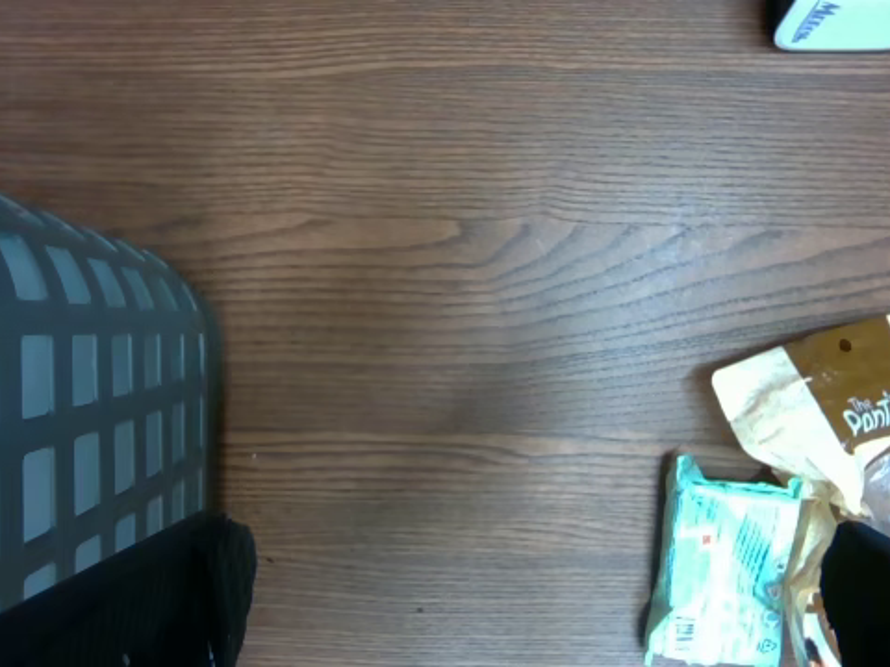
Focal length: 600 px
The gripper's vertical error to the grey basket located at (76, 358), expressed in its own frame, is 2.2 cm down.
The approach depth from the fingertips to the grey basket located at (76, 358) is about 10.3 cm.
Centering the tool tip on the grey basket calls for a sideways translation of 15.0 cm to the left.
